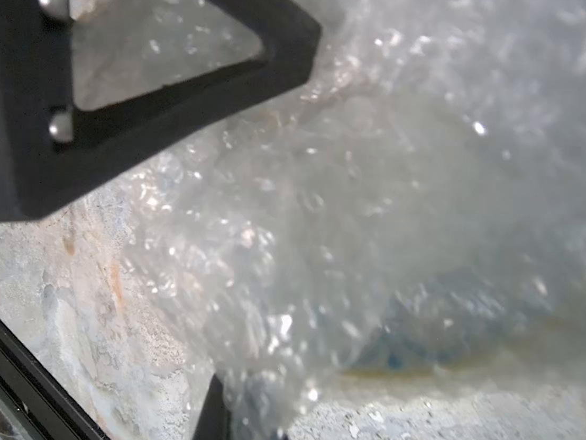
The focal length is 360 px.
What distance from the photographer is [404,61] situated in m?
0.120

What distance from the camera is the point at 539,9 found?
4.45 inches

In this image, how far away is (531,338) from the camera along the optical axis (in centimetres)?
13.9

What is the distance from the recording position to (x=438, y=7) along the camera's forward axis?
0.379 ft

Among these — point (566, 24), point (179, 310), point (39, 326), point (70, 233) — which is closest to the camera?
point (566, 24)

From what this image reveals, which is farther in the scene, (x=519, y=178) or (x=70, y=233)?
(x=70, y=233)

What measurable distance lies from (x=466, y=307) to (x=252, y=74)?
107mm

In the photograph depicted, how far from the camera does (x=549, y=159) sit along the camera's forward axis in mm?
122

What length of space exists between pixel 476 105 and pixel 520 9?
0.027 meters

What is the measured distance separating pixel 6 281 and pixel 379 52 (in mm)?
274

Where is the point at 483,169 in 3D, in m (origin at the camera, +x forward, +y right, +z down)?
(0.126, 0.059, -0.016)

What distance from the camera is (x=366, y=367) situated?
0.156m

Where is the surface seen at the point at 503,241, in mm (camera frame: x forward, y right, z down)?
(133, 68, 6)

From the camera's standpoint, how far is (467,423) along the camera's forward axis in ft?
0.494

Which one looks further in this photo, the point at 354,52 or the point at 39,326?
the point at 39,326

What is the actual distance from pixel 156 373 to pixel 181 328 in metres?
0.037

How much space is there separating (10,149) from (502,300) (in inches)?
5.92

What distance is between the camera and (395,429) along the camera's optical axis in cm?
15.9

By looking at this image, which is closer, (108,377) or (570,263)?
(570,263)

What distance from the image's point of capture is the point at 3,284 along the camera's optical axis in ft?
0.755

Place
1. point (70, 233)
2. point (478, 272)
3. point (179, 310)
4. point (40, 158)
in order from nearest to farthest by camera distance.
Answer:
1. point (40, 158)
2. point (478, 272)
3. point (179, 310)
4. point (70, 233)

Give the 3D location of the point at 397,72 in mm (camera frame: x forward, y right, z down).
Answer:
(121, 33, -45)
